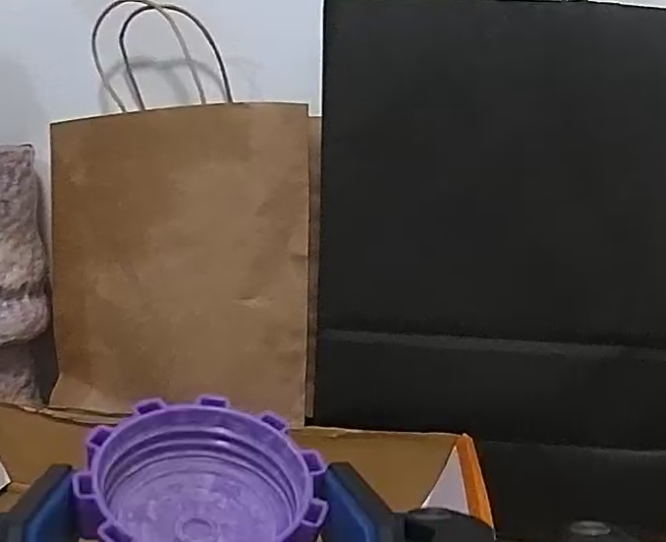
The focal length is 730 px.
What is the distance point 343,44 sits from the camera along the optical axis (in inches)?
16.50

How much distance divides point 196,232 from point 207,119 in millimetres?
78

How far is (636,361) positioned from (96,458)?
36.0 centimetres

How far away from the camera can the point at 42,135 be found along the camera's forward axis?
0.567 metres

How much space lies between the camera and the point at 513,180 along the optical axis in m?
0.412

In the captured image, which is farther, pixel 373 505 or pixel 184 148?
pixel 184 148

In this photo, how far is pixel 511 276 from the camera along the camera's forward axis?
0.418 m

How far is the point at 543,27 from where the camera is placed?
399 millimetres

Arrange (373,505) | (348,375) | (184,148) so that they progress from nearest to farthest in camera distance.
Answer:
(373,505) < (348,375) < (184,148)

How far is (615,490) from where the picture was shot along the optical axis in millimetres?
419

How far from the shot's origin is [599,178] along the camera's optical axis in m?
0.402

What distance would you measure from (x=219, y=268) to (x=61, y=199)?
0.147 metres

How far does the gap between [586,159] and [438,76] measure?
98mm

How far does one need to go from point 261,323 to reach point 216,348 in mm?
36

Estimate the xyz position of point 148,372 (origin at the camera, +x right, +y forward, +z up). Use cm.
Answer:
(-13.0, 50.3, -7.2)

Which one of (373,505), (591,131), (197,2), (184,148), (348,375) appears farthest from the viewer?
(197,2)

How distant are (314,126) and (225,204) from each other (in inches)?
3.25

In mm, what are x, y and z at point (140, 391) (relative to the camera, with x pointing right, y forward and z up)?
(-137, 506, -87)

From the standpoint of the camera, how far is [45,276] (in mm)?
531

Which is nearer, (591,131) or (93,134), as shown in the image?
(591,131)

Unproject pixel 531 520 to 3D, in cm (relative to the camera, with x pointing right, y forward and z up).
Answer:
(12.9, 42.9, -15.3)

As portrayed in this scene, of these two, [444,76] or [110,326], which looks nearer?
[444,76]

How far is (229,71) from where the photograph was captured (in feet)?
1.764
